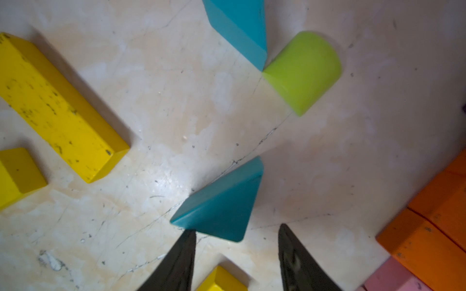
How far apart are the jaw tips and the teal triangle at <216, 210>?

Approx. 0.023 metres.

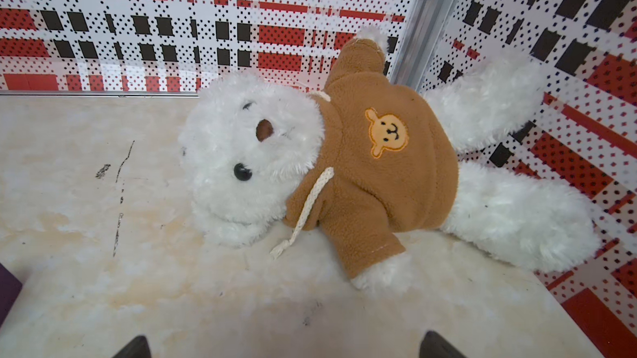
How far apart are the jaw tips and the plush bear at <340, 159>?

Approx. 0.142 metres.

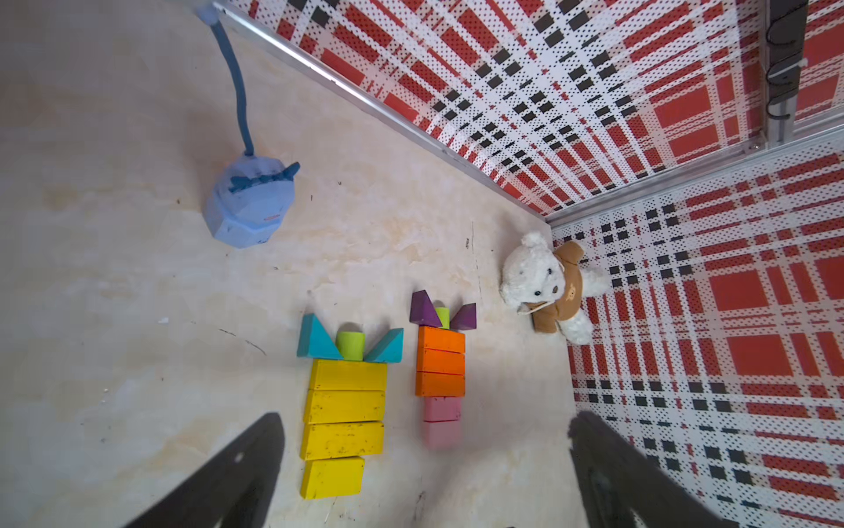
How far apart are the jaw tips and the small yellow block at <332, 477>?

Approx. 0.278 metres.

